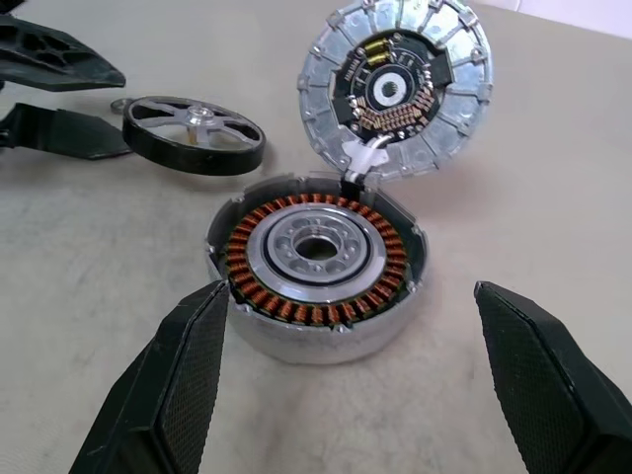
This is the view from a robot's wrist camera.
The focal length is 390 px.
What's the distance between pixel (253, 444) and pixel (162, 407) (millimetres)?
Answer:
Estimated: 75 mm.
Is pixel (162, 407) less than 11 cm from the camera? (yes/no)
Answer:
yes
